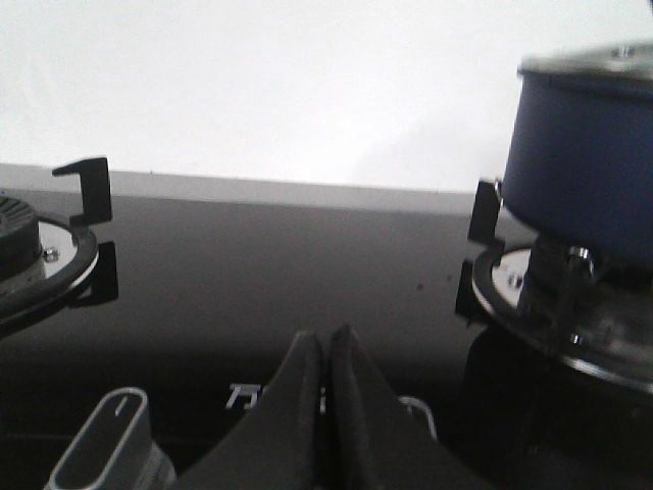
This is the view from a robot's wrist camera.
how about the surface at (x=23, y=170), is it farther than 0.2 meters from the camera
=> yes
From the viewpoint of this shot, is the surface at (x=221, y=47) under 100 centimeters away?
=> yes
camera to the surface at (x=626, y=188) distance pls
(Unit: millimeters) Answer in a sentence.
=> The camera is separated from the surface at (x=626, y=188) by 242 millimeters.
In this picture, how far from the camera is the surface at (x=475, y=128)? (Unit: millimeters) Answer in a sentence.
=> In camera coordinates, the surface at (x=475, y=128) has a depth of 552 millimeters.
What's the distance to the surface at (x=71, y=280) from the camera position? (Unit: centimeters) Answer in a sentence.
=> The camera is separated from the surface at (x=71, y=280) by 32 centimeters.
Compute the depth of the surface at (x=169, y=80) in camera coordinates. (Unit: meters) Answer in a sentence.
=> Seen from the camera, the surface at (x=169, y=80) lies at a depth of 0.53 meters.
